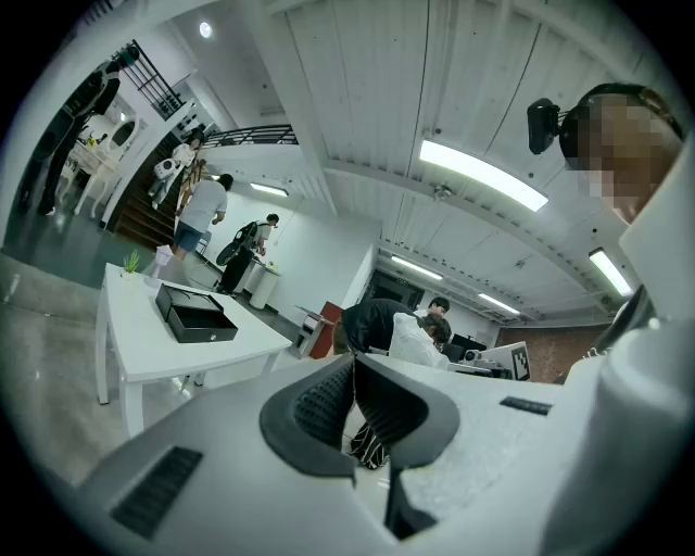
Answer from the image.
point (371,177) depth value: 194 centimetres
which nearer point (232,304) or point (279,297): point (232,304)
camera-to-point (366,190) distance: 249 centimetres
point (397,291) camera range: 476 centimetres
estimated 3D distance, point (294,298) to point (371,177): 240 centimetres
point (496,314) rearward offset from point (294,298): 89 centimetres
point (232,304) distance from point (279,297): 218 centimetres
